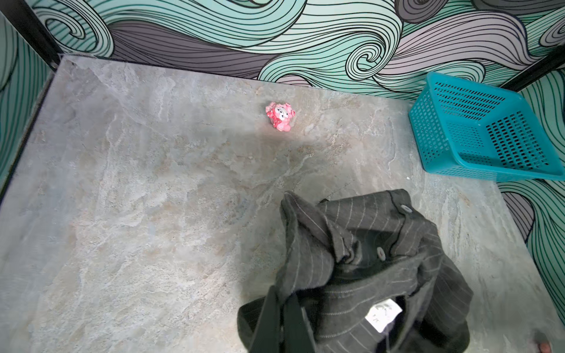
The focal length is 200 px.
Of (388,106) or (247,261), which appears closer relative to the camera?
(247,261)

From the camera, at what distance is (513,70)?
0.578 m

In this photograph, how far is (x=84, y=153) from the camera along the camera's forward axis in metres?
0.361

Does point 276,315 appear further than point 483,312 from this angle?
No

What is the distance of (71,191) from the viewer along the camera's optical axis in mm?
335

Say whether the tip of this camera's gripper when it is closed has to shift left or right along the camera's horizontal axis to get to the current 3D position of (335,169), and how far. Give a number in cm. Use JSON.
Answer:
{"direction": "right", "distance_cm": 13.6}

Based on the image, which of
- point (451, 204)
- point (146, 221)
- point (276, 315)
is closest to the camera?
point (276, 315)

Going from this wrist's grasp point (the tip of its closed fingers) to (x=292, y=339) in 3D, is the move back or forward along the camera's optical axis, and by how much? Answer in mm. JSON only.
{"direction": "back", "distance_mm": 31}

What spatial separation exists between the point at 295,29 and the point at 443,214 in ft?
1.810

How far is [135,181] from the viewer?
0.363 metres

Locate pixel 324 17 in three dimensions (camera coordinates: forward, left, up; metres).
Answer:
(0.428, -0.098, 0.331)

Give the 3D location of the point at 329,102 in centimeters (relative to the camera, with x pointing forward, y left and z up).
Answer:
(54.7, -14.1, 20.1)

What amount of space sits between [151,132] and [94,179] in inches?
4.90

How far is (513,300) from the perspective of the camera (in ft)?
1.492

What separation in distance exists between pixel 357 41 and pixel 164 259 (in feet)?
1.969

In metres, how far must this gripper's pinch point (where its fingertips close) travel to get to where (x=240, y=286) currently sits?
0.282

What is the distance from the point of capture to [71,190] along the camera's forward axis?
0.336 metres

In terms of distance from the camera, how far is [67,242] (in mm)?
309

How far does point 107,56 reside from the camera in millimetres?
458

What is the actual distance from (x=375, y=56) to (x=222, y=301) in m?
0.630

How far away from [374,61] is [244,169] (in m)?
0.442

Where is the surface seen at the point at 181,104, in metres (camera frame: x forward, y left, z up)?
(0.441, 0.217, 0.158)

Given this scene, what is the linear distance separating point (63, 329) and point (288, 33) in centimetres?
62.5

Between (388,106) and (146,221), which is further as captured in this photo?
(388,106)

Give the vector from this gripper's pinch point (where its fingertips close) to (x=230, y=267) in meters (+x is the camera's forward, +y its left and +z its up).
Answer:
(0.254, 0.084, -0.093)

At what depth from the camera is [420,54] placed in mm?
519

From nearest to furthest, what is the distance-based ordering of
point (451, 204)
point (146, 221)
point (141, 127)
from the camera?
point (146, 221)
point (141, 127)
point (451, 204)
